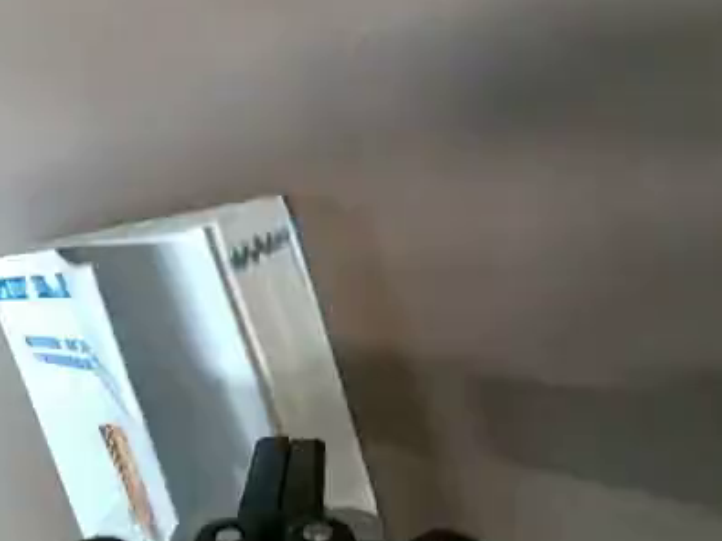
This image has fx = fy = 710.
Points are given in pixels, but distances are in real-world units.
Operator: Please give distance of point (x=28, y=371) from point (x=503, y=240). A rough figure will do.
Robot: 0.18 m
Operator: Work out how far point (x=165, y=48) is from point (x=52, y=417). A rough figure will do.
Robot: 0.14 m
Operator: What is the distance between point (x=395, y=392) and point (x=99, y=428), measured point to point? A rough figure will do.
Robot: 0.10 m
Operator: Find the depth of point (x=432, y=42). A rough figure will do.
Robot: 0.15 m
